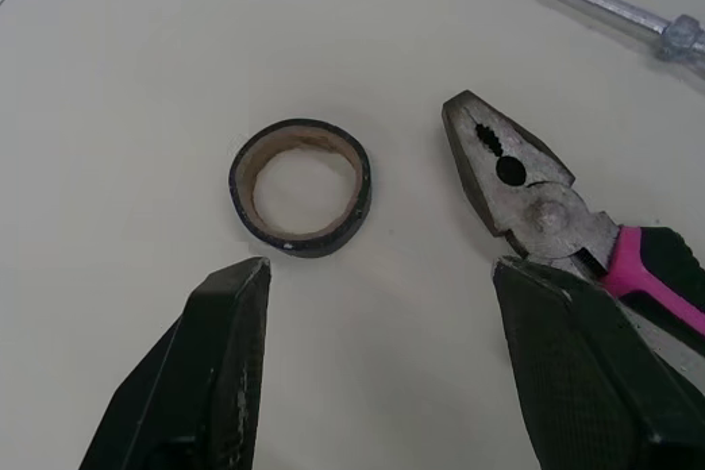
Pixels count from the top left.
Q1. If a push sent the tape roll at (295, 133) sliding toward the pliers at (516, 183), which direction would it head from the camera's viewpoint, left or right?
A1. Right

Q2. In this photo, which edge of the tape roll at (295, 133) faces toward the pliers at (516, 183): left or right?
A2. Right

